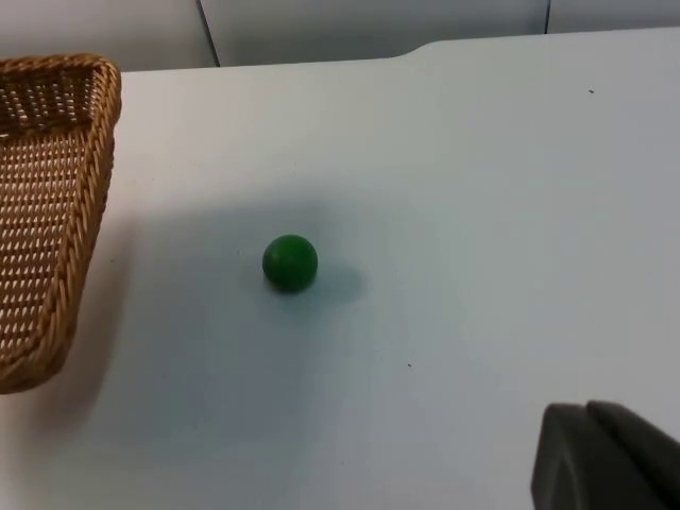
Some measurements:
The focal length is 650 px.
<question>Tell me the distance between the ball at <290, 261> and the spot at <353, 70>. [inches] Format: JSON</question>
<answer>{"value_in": 13}</answer>
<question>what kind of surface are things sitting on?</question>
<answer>they're on a plain white tabletop.</answer>
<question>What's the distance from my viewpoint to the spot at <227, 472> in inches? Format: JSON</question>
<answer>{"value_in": 17}</answer>
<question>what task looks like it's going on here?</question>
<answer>probably putting the ball in the basket</answer>
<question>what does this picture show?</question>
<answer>a green ball sits on a white surface with part of a brown woven basket at the left and a dark gripper tip in the bottom right corner.</answer>
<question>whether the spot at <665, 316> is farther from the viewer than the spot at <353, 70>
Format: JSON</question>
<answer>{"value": false}</answer>
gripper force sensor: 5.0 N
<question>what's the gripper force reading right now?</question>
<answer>the gripper force reads 5.0 N.</answer>
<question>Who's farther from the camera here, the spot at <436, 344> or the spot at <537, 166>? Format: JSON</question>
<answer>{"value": "spot at <537, 166>"}</answer>
